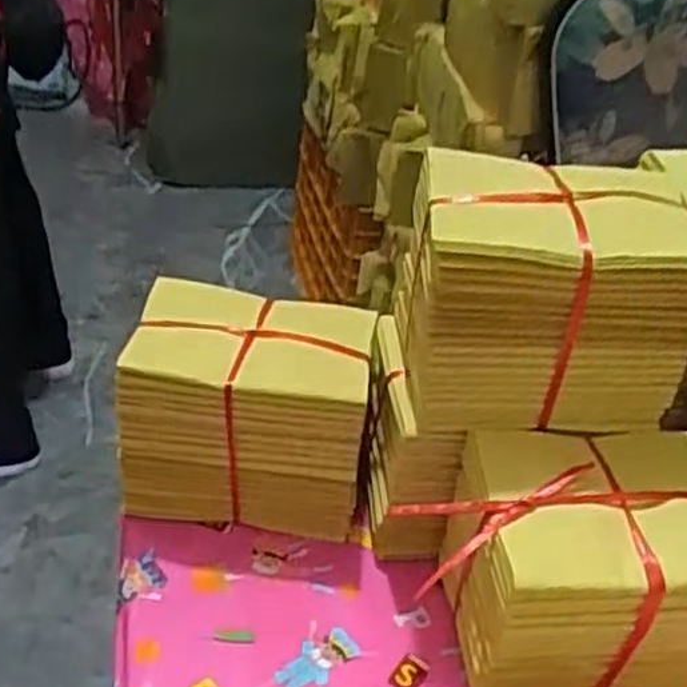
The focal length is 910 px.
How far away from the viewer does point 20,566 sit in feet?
5.05

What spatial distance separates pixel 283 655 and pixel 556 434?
0.723 feet

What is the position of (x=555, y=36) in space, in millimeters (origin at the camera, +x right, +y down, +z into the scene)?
(282, -407, 1230)

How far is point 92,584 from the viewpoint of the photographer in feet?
4.89

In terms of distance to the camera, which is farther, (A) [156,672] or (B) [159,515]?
(B) [159,515]

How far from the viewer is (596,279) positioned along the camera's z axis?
49.4 centimetres

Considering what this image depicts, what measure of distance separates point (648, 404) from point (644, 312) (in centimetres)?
7.5

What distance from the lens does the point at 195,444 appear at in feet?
1.99

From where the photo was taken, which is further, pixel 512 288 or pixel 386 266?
pixel 386 266

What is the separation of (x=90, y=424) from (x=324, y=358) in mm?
1527

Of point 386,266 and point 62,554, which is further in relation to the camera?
point 386,266

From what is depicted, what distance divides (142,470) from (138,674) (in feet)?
0.46

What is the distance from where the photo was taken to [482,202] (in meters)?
0.53

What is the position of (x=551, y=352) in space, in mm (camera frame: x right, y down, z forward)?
(121, 6, 527)

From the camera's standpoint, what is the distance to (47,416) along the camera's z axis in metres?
1.96

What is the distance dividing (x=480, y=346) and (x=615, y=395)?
3.75 inches

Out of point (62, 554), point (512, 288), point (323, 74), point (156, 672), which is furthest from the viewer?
point (323, 74)

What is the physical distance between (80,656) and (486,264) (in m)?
1.16

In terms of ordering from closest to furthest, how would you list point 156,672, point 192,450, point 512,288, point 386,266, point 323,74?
point 512,288 → point 156,672 → point 192,450 → point 386,266 → point 323,74

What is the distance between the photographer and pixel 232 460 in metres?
0.61

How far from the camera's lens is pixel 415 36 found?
1.72 m

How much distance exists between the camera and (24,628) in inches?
56.32

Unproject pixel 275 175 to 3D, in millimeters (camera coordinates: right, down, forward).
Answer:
(-195, -480, 2637)
